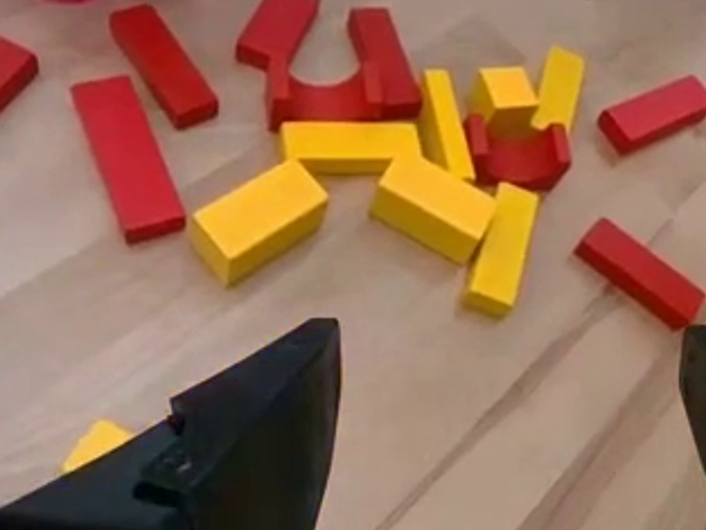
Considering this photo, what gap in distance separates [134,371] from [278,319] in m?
0.068

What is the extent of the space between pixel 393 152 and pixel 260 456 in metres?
0.336

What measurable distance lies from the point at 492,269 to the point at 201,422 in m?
0.317

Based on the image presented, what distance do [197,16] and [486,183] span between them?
197 millimetres

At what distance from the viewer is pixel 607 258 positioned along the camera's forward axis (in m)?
0.400

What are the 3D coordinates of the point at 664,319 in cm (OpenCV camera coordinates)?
(17.8, 3.1, 40.1)

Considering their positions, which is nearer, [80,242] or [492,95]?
[80,242]

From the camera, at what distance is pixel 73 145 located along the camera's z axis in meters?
0.386

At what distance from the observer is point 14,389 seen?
1.081ft

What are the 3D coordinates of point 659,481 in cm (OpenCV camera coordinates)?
(15.7, 11.1, 36.1)

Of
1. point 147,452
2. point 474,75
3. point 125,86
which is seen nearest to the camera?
point 147,452

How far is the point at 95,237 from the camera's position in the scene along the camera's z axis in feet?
1.200

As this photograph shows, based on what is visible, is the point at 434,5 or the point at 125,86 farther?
the point at 434,5

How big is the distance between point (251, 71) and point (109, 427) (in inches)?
8.45

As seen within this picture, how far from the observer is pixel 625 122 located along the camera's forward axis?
1.471ft

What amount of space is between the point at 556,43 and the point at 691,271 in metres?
0.183

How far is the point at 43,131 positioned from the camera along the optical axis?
0.386 m

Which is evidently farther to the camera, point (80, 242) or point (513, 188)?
point (513, 188)

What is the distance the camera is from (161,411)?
0.336m

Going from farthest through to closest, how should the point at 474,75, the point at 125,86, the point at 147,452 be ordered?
the point at 474,75, the point at 125,86, the point at 147,452

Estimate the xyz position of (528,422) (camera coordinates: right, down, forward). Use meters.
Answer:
(0.089, 0.079, 0.363)

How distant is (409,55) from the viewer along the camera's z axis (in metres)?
0.458

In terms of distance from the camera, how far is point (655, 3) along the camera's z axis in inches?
20.90
